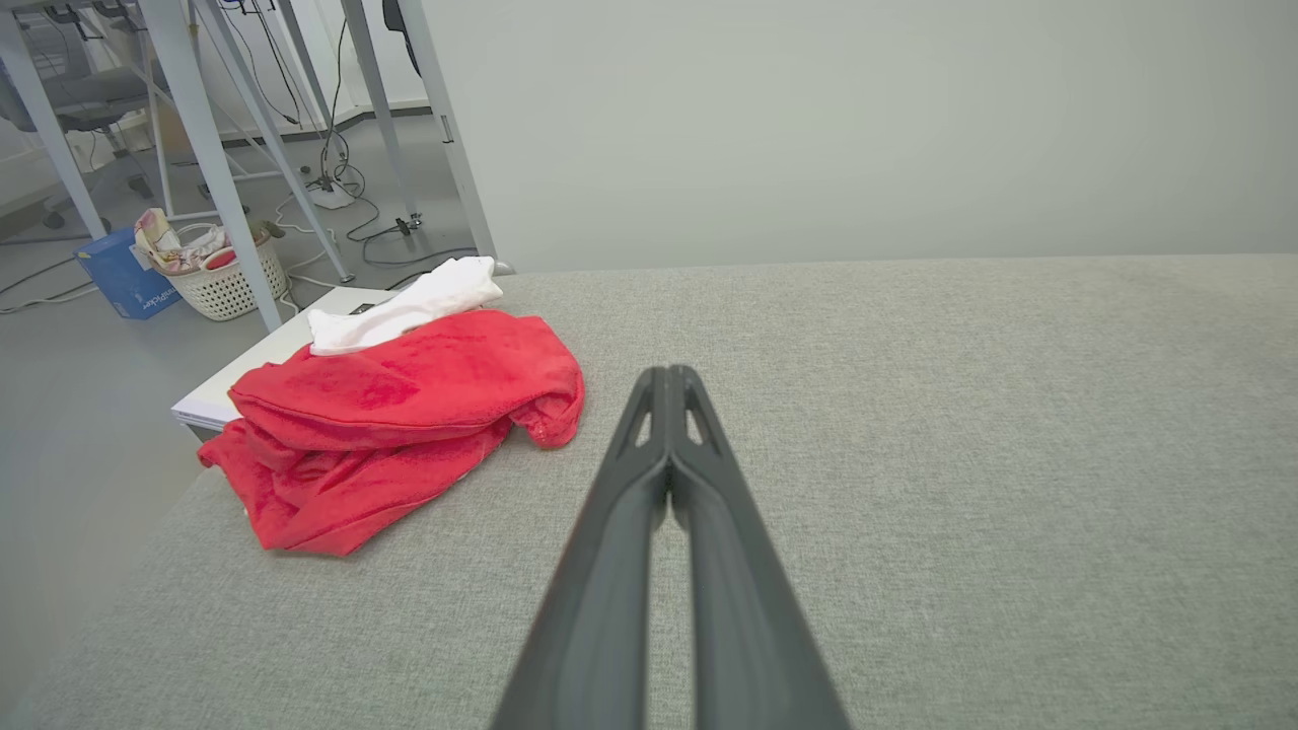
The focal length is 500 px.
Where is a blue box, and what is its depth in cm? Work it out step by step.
Location: (137, 290)
Edge pixels: (100, 238), (154, 313)
Apparent size = sqrt((154 - 100)^2 + (313 - 238)^2) = 92 px
Real size ≈ 20.9 cm
Distance = focal length * real size / apparent size = 500 * 20.9 / 92 = 113.6 cm
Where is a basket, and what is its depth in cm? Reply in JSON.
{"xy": [214, 290], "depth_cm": 115.2}
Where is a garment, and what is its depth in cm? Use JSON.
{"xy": [371, 424], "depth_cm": 24.7}
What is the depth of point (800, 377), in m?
0.314
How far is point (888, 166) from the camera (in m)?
0.590
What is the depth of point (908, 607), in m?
0.204
